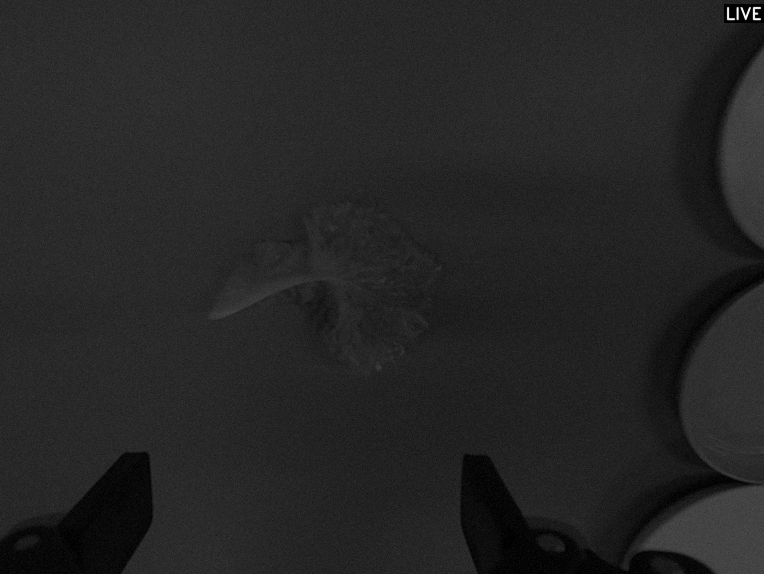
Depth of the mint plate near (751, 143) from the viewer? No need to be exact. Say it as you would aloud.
Thirty-eight centimetres
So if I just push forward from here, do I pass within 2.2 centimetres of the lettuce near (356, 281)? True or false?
False
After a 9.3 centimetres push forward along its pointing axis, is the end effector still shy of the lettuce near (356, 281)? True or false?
True
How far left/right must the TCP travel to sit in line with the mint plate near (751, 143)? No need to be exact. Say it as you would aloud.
Right thirty-one centimetres
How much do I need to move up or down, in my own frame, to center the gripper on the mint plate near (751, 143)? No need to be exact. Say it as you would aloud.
Up fifteen centimetres
